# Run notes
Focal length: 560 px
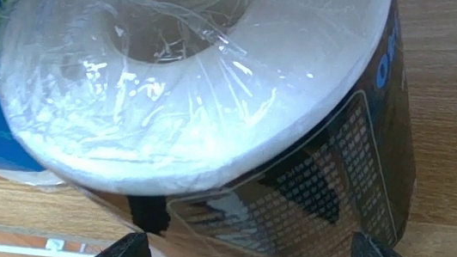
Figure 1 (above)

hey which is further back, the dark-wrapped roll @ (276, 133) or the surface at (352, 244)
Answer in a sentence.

Of the dark-wrapped roll @ (276, 133) and the surface at (352, 244), the camera is farther from the surface at (352, 244).

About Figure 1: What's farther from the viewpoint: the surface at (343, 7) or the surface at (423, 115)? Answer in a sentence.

Seen from the camera, of the surface at (343, 7) and the surface at (423, 115) the further one is the surface at (423, 115).

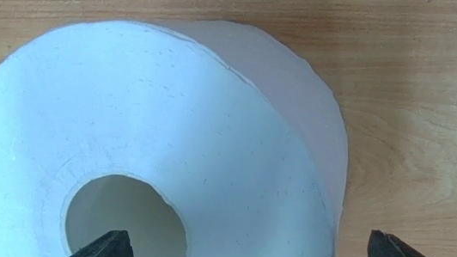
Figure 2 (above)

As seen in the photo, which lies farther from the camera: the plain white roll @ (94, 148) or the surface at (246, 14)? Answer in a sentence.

Given the plain white roll @ (94, 148) and the surface at (246, 14), the farther one from the lens is the surface at (246, 14).

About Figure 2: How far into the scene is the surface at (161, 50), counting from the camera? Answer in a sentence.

The distance between the lens and the surface at (161, 50) is 13.7 centimeters.

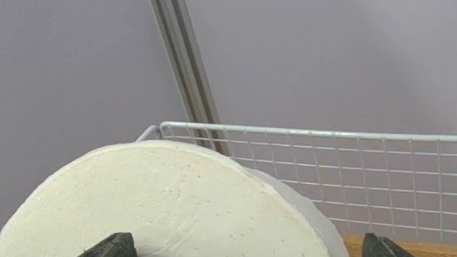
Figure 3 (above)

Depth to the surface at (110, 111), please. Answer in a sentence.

As far as I can tell, the surface at (110, 111) is 71.0 centimeters from the camera.

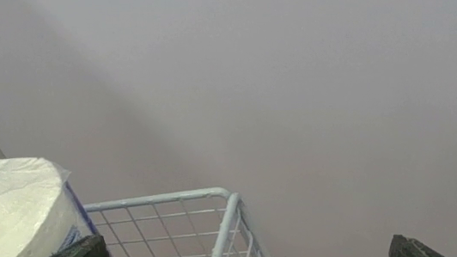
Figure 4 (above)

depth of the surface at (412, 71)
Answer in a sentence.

Looking through the camera, the surface at (412, 71) is about 36.3 centimeters away.

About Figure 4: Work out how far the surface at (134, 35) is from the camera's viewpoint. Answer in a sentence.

Relative to the camera, the surface at (134, 35) sits at a depth of 48.4 centimeters.

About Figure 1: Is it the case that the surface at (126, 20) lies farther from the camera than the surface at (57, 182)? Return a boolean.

false

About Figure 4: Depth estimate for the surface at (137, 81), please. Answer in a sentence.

From where the picture was taken, the surface at (137, 81) is about 51.7 centimeters away.

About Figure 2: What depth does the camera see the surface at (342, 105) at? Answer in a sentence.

Along the camera's viewing axis, the surface at (342, 105) is 22.8 centimeters out.

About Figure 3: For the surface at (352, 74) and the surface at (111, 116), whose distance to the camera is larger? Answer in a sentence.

Out of the surface at (352, 74) and the surface at (111, 116), the one further from the camera is the surface at (111, 116).

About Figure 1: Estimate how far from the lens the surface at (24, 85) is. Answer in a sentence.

Measured from the camera, the surface at (24, 85) is 12.0 centimeters away.

